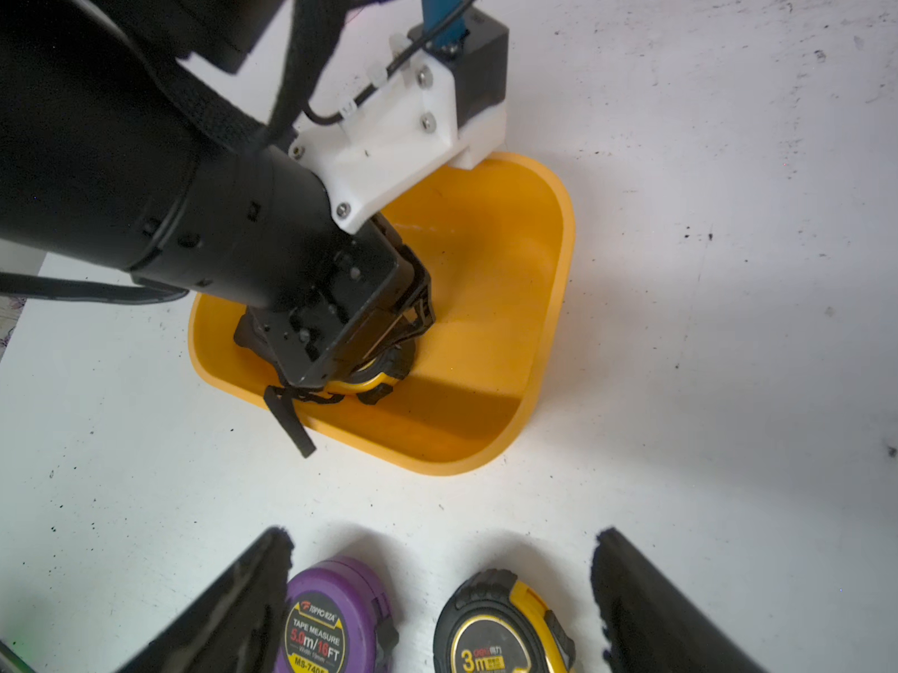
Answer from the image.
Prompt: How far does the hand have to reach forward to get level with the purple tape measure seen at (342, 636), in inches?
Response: 1.9

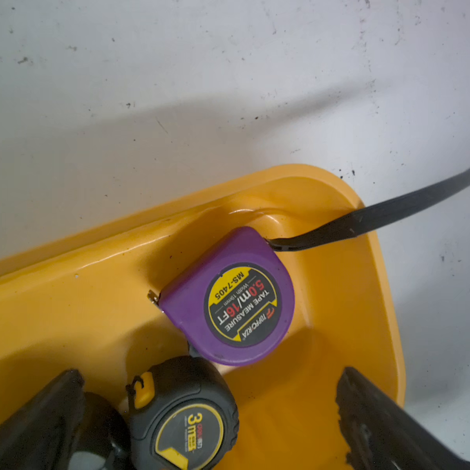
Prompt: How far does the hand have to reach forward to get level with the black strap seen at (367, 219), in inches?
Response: 2.2

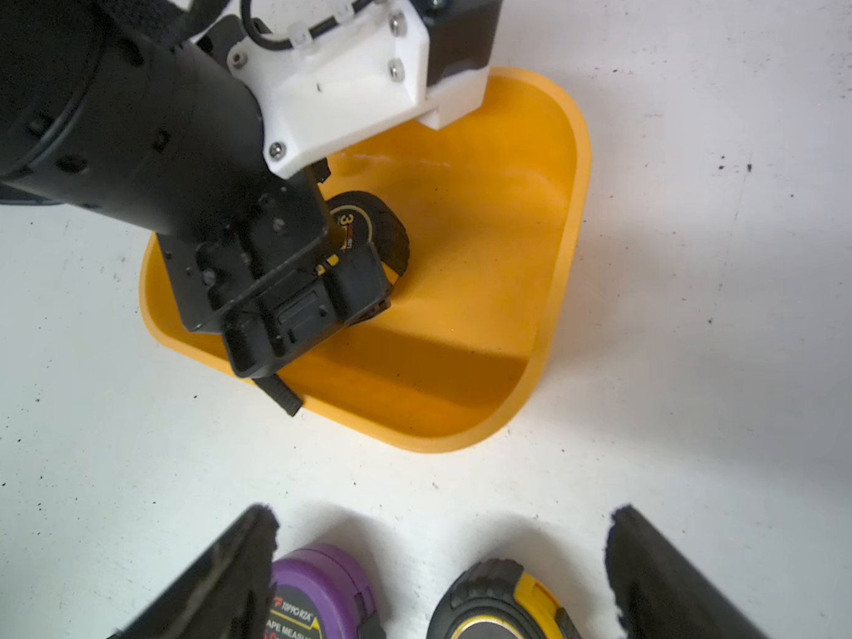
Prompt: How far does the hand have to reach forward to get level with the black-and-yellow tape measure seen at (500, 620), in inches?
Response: 1.2

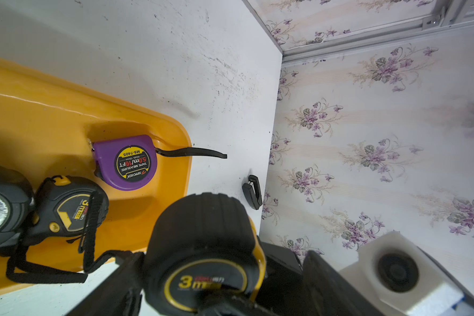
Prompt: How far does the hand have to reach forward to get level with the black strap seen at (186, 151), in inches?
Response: 6.9

